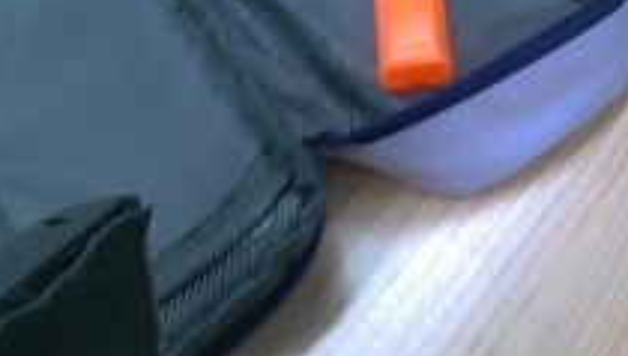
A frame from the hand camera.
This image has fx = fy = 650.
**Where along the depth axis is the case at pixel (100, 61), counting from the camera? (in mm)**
217 mm

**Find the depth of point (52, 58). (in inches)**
8.8 in

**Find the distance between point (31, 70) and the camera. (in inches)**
8.9 in

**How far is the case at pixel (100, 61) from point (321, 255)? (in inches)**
3.6 in

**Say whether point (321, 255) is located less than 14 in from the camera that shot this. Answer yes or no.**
Yes

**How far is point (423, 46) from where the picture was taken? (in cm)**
21.0 cm

